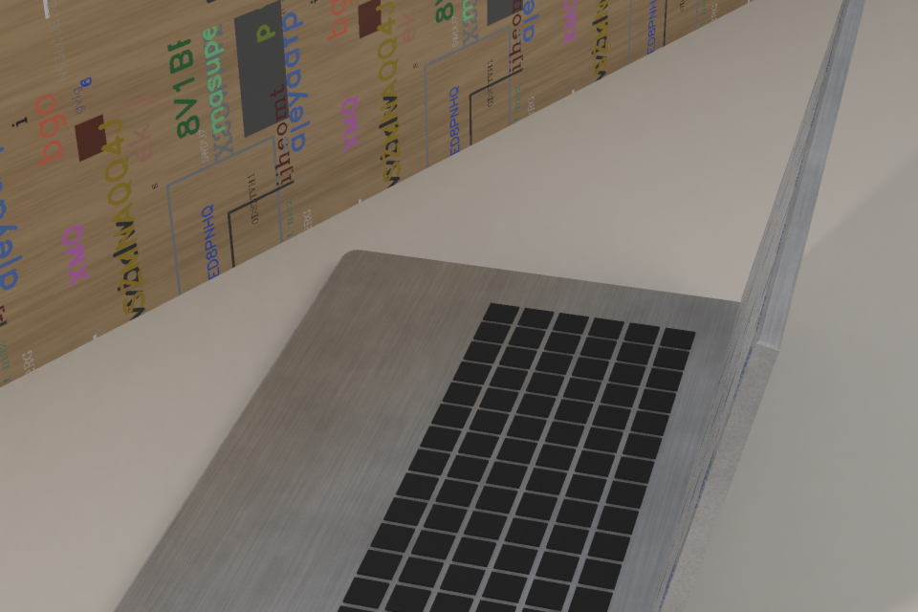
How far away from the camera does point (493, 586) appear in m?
0.796

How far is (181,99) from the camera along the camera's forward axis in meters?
0.968

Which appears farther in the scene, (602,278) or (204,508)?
(602,278)

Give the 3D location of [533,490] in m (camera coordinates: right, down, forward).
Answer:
(0.034, 0.085, 0.852)

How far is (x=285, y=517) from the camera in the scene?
839 mm

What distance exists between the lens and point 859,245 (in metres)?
1.055

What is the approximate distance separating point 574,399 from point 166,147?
25.6 centimetres

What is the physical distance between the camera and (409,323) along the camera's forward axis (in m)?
0.972

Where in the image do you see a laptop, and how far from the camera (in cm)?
(493, 432), 89.0 cm

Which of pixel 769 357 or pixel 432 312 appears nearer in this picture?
pixel 769 357

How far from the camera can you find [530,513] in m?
0.837

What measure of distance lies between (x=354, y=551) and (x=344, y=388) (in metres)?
0.125

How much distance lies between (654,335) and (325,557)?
0.236 meters

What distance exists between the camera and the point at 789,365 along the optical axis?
0.955 meters

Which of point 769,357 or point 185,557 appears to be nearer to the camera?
point 769,357

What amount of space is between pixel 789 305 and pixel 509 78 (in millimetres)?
577

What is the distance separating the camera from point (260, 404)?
35.97 inches

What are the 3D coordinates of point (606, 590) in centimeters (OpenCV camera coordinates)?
(6.4, 12.3, 79.5)
